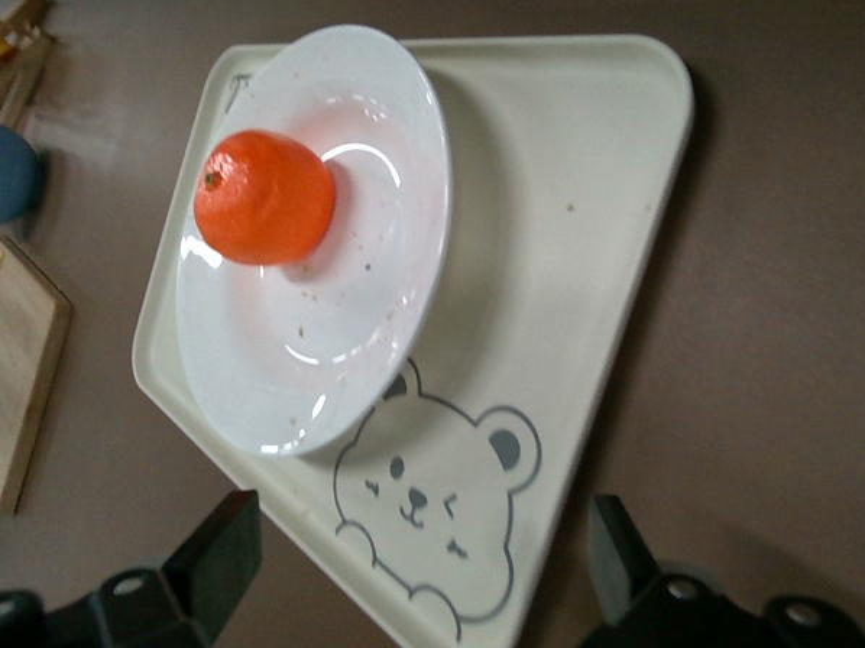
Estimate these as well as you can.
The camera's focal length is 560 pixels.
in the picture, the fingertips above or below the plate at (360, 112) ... below
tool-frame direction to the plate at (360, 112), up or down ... up
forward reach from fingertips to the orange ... 5.1 inches
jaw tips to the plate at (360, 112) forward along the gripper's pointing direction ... 6.3 inches
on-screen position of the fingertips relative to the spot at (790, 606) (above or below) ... above
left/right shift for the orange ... 3.5 inches left
